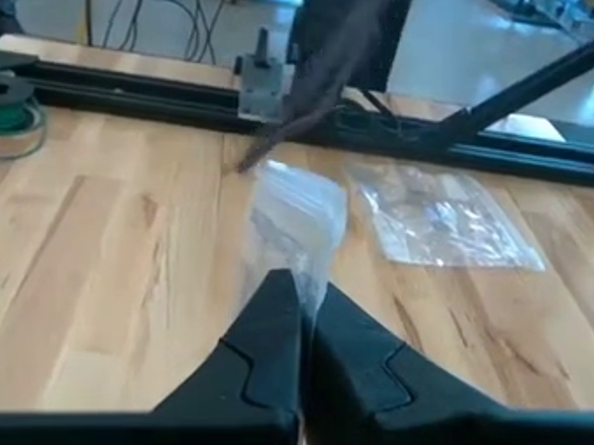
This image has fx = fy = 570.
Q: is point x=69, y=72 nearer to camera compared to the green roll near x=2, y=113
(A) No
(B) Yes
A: (A) No
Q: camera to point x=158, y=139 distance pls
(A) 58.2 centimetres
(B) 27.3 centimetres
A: (A) 58.2 centimetres
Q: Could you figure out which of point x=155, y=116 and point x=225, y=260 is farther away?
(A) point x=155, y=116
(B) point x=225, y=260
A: (A) point x=155, y=116
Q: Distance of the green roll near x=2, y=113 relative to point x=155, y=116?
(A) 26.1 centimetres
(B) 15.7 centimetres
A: (B) 15.7 centimetres
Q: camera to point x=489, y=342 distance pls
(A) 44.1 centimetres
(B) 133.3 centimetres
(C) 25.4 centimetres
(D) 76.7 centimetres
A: (A) 44.1 centimetres
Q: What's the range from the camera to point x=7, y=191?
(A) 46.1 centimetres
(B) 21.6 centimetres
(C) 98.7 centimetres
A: (A) 46.1 centimetres
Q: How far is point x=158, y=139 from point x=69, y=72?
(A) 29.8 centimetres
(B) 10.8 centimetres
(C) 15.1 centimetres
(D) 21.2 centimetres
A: (C) 15.1 centimetres
